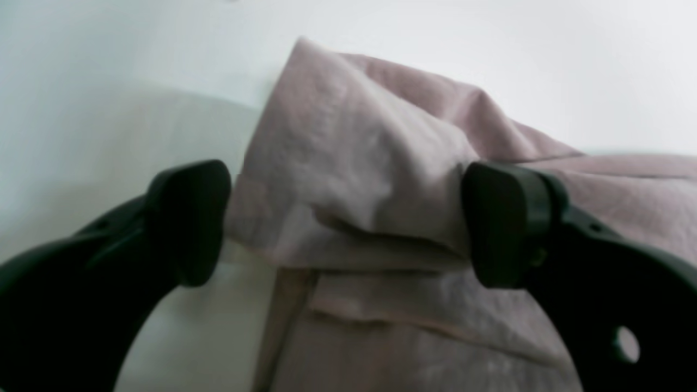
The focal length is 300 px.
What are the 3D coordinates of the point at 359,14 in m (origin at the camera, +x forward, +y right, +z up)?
(0.164, 0.003, 0.102)

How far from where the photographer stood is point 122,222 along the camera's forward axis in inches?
2.54

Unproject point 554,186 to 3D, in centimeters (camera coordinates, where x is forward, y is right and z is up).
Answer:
(7.0, 4.7, 0.3)

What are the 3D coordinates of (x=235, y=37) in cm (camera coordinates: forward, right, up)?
(15.3, -6.2, 8.4)

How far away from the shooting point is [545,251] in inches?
2.81

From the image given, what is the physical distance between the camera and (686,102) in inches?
6.77

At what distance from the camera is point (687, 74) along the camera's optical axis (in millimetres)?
176

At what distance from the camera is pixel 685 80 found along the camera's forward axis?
0.175 meters

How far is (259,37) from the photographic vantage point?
15.5 cm

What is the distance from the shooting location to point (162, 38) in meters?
0.149

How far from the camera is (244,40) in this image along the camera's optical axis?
0.504 ft

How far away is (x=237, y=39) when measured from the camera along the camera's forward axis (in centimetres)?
15.3

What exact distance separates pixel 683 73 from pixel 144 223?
0.284 m
